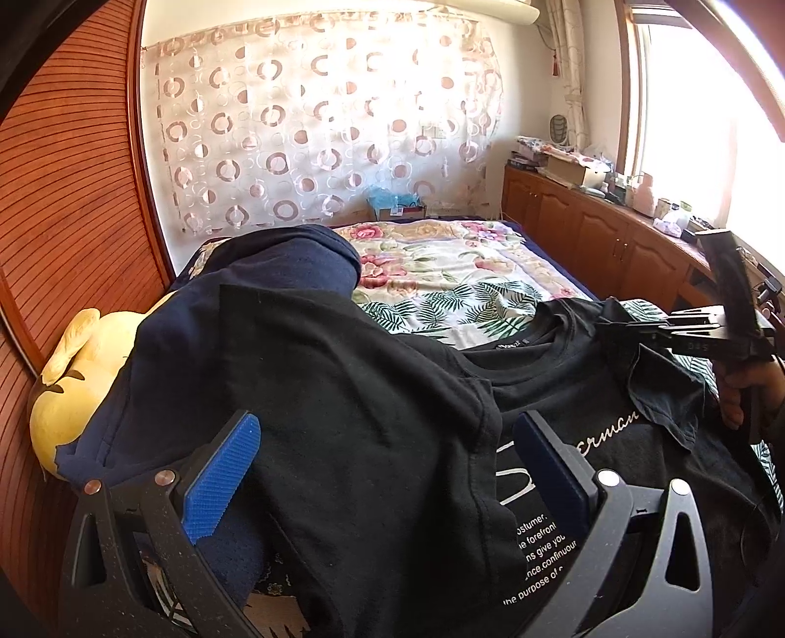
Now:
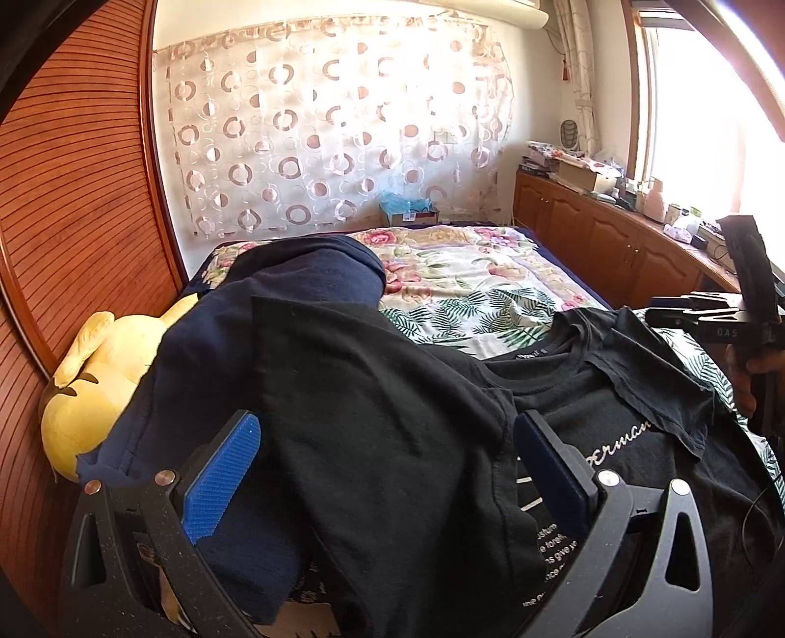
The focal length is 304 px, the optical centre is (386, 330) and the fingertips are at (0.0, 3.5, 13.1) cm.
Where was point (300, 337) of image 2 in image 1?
[268, 325]
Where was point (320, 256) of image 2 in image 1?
[293, 246]
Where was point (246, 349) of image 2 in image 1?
[215, 338]
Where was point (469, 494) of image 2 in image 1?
[444, 486]
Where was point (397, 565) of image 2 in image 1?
[365, 558]
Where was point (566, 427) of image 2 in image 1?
[548, 418]
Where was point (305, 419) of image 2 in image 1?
[269, 406]
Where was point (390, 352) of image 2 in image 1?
[358, 339]
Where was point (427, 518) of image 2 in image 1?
[398, 509]
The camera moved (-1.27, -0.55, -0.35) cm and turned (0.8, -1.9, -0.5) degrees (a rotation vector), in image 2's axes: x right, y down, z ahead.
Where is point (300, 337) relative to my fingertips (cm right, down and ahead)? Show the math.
Match in image 1: (268, 325)
Lens distortion: too large to triangulate
Depth: about 16.6 cm
Right of the camera = (x - centre x) * depth / focal length = (300 - 386) * 16.6 / 304 = -4.7 cm
Down from the camera = (y - centre y) * depth / focal length = (337 - 330) * 16.6 / 304 = 0.4 cm
From the fingertips = (right, down, depth) - fingertips = (-4.7, 0.4, 16.6) - (0.0, 3.5, 13.1) = (-4.7, -3.1, 3.5) cm
Between the fingers? no
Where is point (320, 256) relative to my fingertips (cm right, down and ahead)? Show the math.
Match in image 1: (293, 246)
Lens distortion: too large to triangulate
Depth: about 22.9 cm
Right of the camera: about -5.1 cm
Down from the camera: about -5.7 cm
From the fingertips = (right, down, depth) - fingertips = (-5.1, -5.7, 22.9) - (0.0, 3.5, 13.1) = (-5.1, -9.2, 9.8) cm
Between the fingers? no
